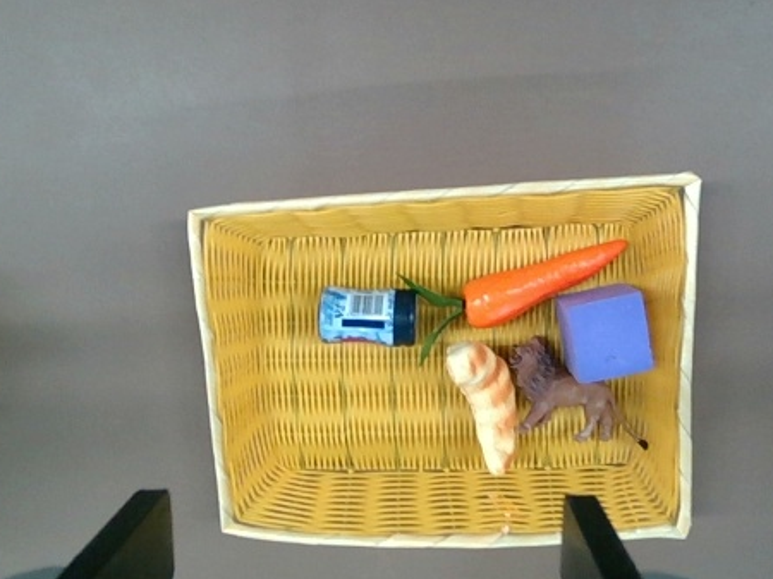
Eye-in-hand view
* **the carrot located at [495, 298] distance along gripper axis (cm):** 37.9
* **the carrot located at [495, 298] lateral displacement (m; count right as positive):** 0.077
